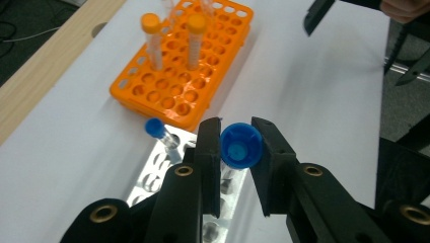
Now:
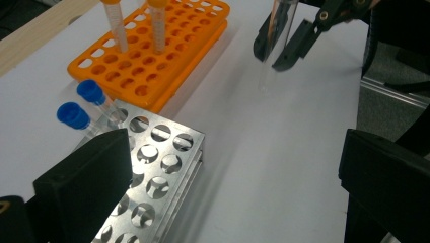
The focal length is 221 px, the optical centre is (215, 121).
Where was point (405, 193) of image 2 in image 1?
on the gripper
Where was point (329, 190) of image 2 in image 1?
[357, 190]
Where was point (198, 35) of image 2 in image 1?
[227, 47]
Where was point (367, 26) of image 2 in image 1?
[388, 18]
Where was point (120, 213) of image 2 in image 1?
hidden
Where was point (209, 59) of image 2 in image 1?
[235, 65]
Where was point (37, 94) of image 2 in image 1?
[79, 113]
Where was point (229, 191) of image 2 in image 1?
hidden
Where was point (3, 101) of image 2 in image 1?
[51, 122]
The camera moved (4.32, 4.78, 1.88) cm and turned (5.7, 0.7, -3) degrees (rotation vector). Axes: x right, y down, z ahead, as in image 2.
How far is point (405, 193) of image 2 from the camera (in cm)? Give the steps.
In image 1: it moves with the camera, so can't triangulate
Depth ~ 6.3 cm
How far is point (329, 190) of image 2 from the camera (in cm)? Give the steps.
In image 1: (357, 190)
Lens distortion: small
Without the rotation = (357, 190) rotated by (-5.7, -0.7, 3) degrees = (354, 222)
Disparity in y = 222 - 190 = 32 px
Pixels from centre = 222 - 121 = 101 px
Depth = (focal length * move down - pixels from centre * move ahead) / disparity = (221 * 4.78 - 101 * 1.88) / 32 = (1056.38 - 189.88) / 32 = 866.5 / 32 = 27.1 cm
